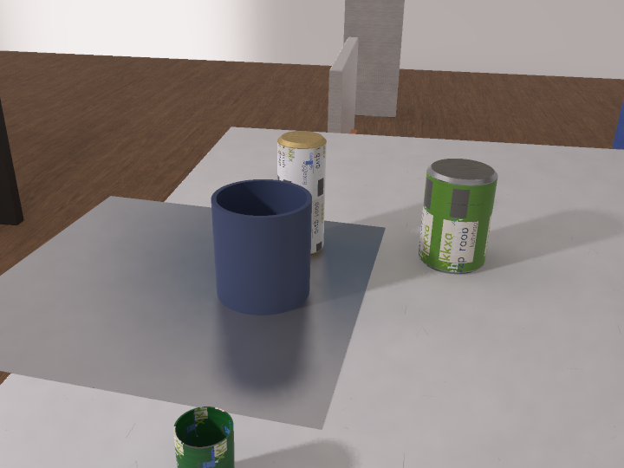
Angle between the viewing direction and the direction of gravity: 64°
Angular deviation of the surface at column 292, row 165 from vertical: 0°
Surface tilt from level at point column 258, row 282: 89°
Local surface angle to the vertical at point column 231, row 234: 0°
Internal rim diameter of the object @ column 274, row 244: 9 cm
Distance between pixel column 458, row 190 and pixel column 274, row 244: 20 cm
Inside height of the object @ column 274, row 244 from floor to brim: 9 cm
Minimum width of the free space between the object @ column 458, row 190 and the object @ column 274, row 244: 14 cm
